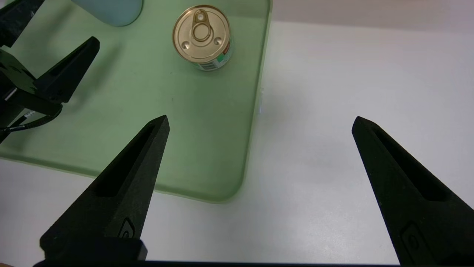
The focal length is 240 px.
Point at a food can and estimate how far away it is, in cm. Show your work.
Pixel: (201, 30)
Opposite edges: (173, 43), (230, 34)
Apparent size = sqrt((230 - 173)**2 + (43 - 34)**2) = 58 px
Actual size ~ 6.5 cm
Depth = focal length * actual size / apparent size = 240 * 6.5 / 58 = 26.9 cm
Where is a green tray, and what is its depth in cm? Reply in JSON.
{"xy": [142, 84], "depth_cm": 31.3}
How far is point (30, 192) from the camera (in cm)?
32.9
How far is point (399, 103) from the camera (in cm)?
26.4
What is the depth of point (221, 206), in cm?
28.5
